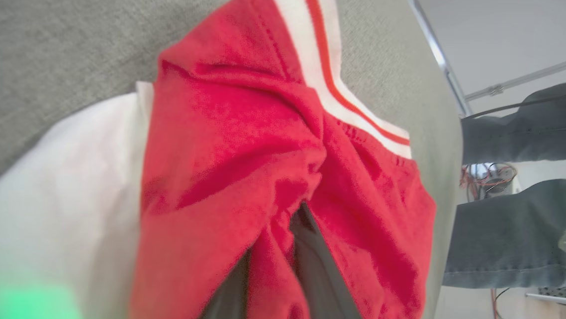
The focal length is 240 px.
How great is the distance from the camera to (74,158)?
7.0cm

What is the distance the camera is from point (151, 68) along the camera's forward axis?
8.5 cm

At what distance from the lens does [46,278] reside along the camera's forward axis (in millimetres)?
63

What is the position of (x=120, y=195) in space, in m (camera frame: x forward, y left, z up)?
(0.077, 0.052, -0.012)

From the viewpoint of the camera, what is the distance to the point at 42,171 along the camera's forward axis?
0.212 feet

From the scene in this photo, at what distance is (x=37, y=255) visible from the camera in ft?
0.203

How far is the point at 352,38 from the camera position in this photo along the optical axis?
17.6 centimetres

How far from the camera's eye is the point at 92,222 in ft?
0.234

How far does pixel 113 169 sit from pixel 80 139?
12mm

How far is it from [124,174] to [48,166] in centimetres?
1.9

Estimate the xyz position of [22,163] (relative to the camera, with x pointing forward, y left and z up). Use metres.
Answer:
(0.063, 0.072, -0.001)

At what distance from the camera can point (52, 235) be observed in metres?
0.065

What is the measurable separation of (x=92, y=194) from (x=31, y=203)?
0.56 inches

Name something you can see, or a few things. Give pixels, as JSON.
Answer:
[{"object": "garment", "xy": [239, 147]}]
